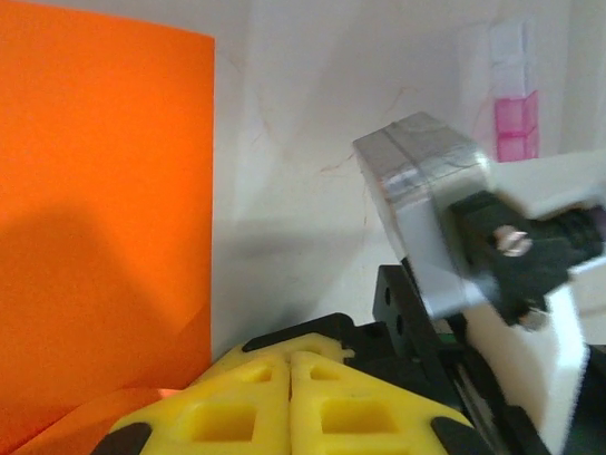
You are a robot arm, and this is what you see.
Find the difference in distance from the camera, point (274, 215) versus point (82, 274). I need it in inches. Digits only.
2
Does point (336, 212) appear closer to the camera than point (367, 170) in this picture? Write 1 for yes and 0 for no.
0
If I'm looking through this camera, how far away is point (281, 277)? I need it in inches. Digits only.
7
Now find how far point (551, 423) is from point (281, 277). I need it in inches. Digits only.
4
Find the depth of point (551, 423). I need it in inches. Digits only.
4
